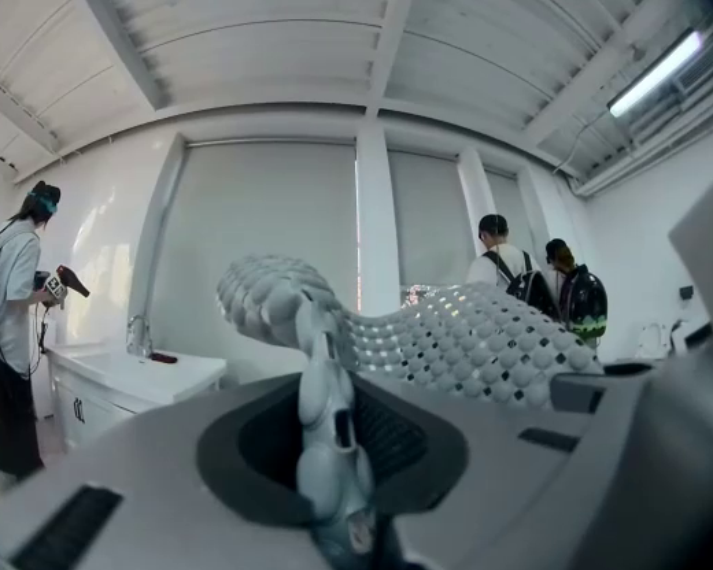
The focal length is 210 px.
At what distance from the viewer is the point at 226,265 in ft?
3.91

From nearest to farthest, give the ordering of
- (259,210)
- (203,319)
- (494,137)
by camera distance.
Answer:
(203,319), (259,210), (494,137)

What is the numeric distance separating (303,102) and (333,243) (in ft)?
3.82

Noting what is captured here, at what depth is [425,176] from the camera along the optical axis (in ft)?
5.36

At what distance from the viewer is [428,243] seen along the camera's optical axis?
60.31 inches

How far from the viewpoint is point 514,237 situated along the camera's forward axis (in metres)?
1.78

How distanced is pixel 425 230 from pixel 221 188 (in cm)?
159.9

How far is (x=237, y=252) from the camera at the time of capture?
122.1cm

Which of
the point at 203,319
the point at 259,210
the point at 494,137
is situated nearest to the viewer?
the point at 203,319

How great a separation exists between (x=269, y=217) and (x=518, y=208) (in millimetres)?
2440

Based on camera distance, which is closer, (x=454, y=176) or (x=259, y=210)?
(x=259, y=210)

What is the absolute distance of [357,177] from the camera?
149.8 centimetres

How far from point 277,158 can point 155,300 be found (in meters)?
1.41

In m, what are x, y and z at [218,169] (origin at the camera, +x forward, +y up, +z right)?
(1.263, 0.911, -1.069)

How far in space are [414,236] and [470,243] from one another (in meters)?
0.54

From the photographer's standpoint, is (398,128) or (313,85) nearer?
(313,85)

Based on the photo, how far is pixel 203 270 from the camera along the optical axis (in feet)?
3.78

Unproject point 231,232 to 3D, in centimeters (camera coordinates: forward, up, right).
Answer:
(122.9, 35.8, -85.5)

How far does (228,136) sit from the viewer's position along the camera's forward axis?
4.192ft

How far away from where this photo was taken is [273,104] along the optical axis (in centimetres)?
124.8

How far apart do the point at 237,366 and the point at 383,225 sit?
4.279ft

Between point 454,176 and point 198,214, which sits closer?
point 198,214

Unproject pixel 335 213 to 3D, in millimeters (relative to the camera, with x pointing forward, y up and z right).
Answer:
(1412, 515, -146)
